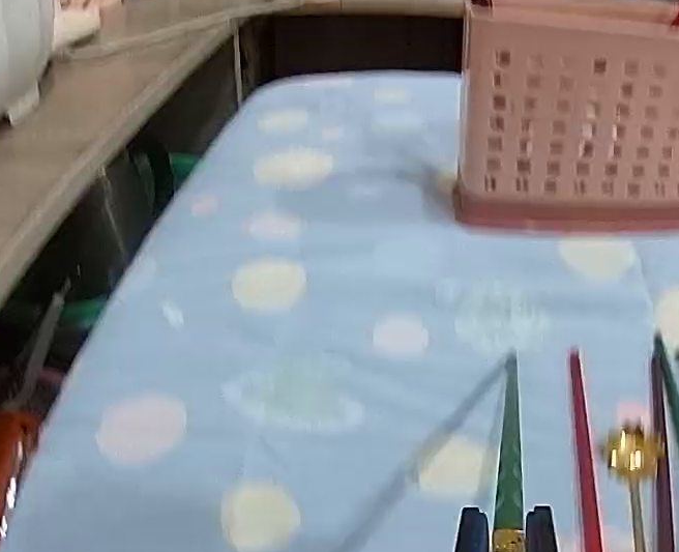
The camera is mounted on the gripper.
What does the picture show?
A gripper holds a thin green stick over a table with a light blue spotted cover, with other thin sticks and a pink basket nearby.
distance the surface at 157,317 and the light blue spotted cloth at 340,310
~110 millimeters
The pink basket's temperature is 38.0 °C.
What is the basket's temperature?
38.0 °C
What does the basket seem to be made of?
Plastic
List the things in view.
Basket, thin sticks, gold-topped stick, spotted table cover, gripper
